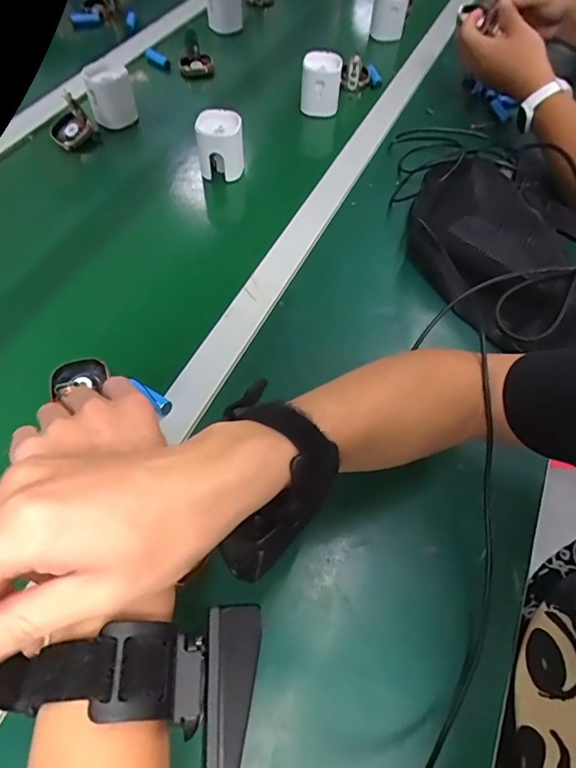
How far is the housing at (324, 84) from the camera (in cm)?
69.3
